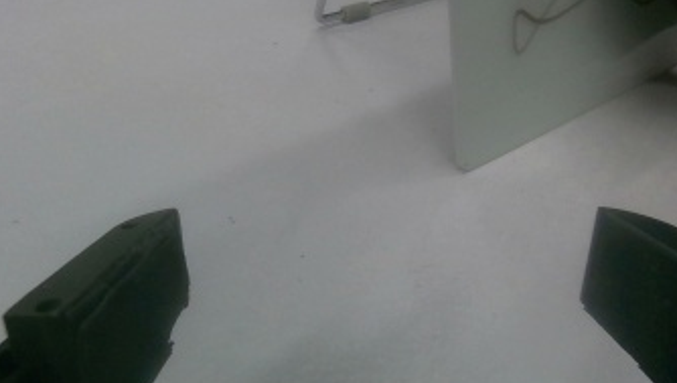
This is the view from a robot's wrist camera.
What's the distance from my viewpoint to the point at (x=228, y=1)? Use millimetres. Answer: It's 302 mm away.
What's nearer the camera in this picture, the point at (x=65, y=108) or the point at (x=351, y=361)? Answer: That's the point at (x=351, y=361).
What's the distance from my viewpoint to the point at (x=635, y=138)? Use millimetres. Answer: The camera is 217 mm from the point at (x=635, y=138).
